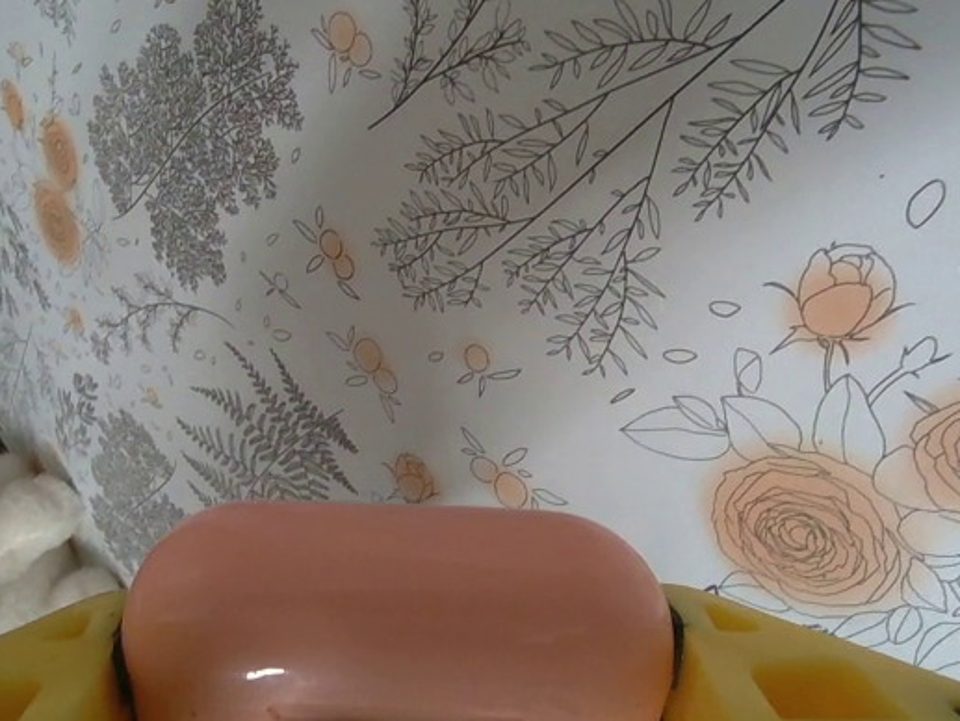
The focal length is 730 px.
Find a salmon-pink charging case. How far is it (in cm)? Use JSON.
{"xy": [485, 642], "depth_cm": 7.1}
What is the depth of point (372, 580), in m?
0.07
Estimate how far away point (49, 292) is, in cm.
38.2
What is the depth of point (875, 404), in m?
0.14
